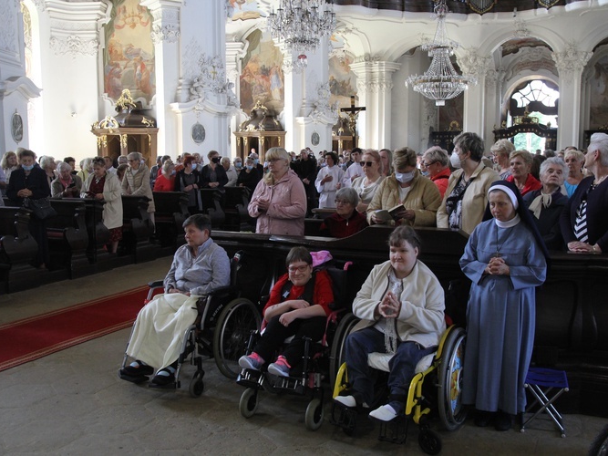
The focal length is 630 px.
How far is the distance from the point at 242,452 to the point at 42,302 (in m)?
4.39

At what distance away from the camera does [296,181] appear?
565cm

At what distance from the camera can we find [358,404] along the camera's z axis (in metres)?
3.63

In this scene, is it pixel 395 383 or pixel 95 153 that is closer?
pixel 395 383

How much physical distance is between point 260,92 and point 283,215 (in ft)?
64.0

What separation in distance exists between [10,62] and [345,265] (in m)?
9.08

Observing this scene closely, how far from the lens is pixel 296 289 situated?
172 inches

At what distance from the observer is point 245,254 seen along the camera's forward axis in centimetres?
520

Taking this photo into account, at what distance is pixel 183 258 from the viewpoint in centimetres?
492

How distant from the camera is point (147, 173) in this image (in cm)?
1002

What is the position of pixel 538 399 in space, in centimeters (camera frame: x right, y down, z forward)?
(145, 107, 392)

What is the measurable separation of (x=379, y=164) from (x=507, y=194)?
8.69 feet

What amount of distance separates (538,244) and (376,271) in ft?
3.20

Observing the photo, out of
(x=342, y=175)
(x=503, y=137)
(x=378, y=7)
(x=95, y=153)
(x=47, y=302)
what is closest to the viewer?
(x=47, y=302)

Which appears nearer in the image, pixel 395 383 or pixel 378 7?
pixel 395 383

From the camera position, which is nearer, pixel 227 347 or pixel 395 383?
pixel 395 383

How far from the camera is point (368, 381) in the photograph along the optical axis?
3.66m

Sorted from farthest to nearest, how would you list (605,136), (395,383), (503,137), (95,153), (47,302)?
(503,137) → (95,153) → (47,302) → (605,136) → (395,383)

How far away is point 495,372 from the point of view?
377cm

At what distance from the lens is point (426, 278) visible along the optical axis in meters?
3.81

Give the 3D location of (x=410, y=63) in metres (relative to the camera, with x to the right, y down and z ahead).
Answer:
(4.70, -7.25, 27.92)

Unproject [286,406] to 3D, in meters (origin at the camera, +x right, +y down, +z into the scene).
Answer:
(-0.12, 1.19, 4.24)

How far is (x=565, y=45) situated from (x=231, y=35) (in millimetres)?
12554
